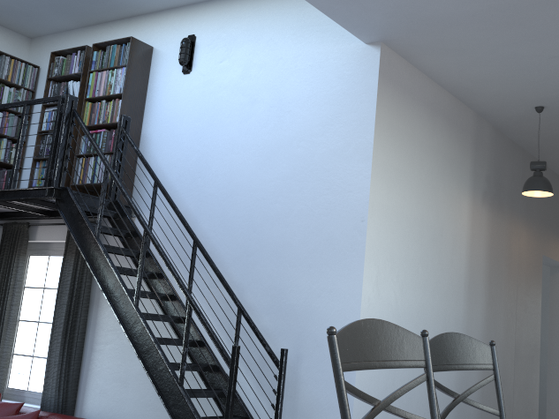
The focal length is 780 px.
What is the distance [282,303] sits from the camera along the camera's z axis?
6308 mm

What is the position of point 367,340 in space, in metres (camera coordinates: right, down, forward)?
(0.18, 0.27, 1.60)

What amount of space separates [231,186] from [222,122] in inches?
25.0

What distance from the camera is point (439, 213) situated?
7024 millimetres

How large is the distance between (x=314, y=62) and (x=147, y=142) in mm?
1965

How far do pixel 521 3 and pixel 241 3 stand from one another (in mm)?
2866

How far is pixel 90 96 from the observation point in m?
7.79

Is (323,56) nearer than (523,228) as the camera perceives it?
Yes

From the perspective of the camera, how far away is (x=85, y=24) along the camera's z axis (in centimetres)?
845

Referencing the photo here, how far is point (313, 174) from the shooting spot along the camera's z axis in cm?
637

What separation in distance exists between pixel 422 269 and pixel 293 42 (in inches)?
89.2

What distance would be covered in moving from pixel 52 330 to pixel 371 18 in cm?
428

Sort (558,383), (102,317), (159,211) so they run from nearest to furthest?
(159,211), (102,317), (558,383)

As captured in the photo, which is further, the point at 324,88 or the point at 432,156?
the point at 432,156

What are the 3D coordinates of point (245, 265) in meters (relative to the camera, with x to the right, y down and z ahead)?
(-0.28, 0.47, 6.61)

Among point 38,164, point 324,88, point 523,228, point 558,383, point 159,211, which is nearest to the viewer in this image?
point 324,88

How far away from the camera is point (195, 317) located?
682 cm

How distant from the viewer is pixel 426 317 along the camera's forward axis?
675 centimetres

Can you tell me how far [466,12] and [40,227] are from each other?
16.3 ft

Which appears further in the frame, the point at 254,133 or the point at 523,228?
the point at 523,228

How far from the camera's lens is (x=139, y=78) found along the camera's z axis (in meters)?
7.67

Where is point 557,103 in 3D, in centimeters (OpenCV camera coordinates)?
(265, -101, 724)

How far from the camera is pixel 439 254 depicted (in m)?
7.00
